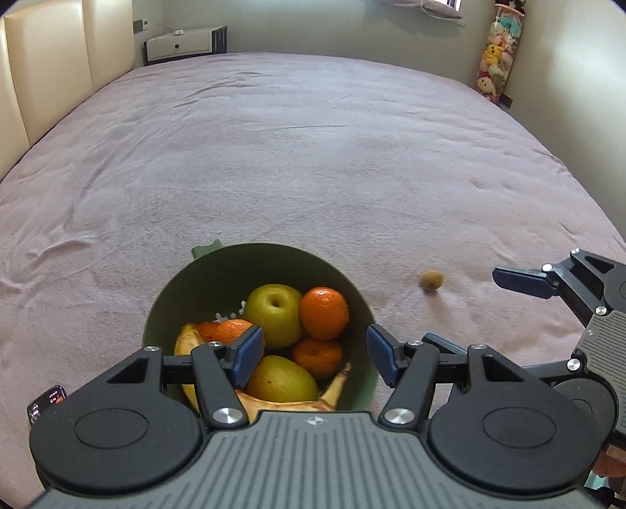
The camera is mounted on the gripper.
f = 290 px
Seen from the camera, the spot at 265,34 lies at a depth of 164.4 centimetres.
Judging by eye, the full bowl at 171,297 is 24.2 centimetres from the camera.
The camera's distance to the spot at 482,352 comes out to 8.8 centimetres.
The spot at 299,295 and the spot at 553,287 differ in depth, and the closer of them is the spot at 553,287.
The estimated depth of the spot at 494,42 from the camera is 150.5 centimetres.
